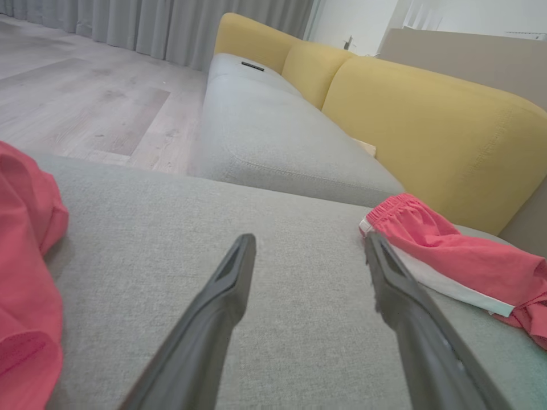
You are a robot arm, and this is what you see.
Q: Find out if the yellow backrest @ (434, 119) is farther than 1.6 feet from the camera
Write 1 for yes and 0 for no.
A: 1
Q: How far from the wooden floor @ (58, 96) is the yellow backrest @ (434, 119)? No need to be exact. Tell me briefly.
A: The distance from the yellow backrest @ (434, 119) to the wooden floor @ (58, 96) is 6 feet.
Q: Of the wooden floor @ (58, 96) and point (310, 64), which has the smaller depth? Tell me briefly.
A: Between the wooden floor @ (58, 96) and point (310, 64), the lens is nearest to the wooden floor @ (58, 96).
Q: Which one is more distant from the lens: point (92, 37) or point (521, 232)? Tell me briefly.
A: Of the two, point (92, 37) and point (521, 232), the farther is point (92, 37).
Q: Find out if point (382, 25) is farther than 9 feet from the camera
Write 1 for yes and 0 for no.
A: 0
